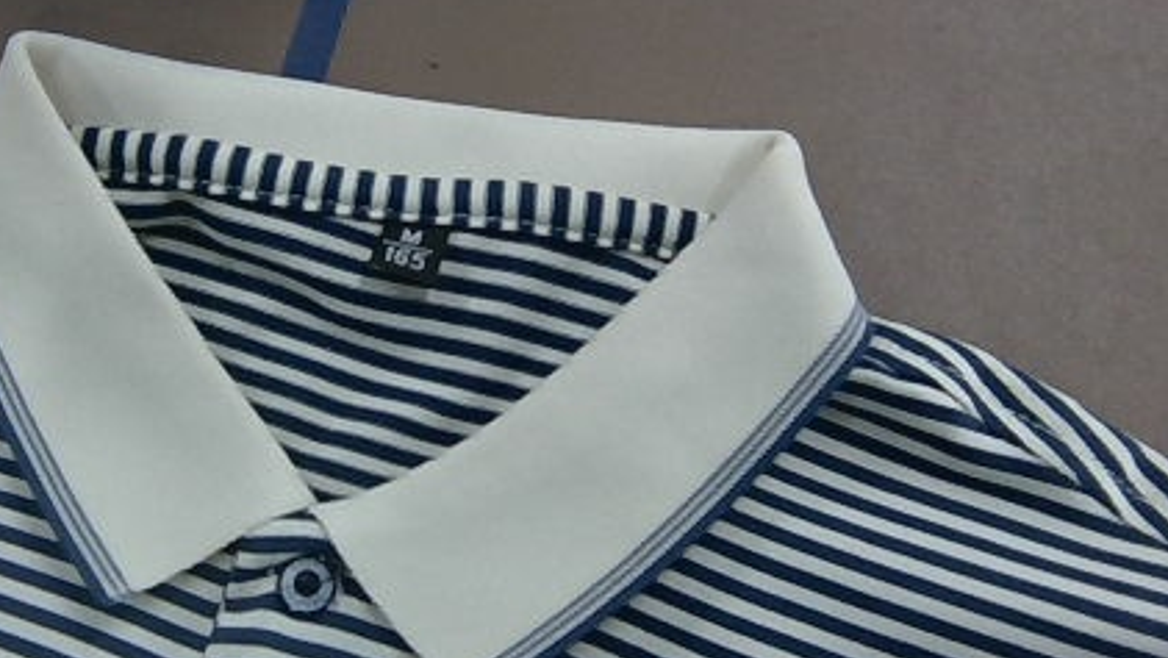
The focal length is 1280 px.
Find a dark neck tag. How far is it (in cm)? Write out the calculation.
Location: (411, 248)
Edge pixels: (374, 242), (441, 259)
Size in pixels = √((441 - 374)² + (259 - 242)²) = 69 px
Real size ≈ 1.4 cm
Depth = focal length × real size / size in pixels = 1280 × 1.4 / 69 = 26.0 cm
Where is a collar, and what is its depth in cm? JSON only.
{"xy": [503, 545], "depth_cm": 24.3}
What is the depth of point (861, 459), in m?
0.25
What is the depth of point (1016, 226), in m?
0.27
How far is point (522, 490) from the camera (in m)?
0.25
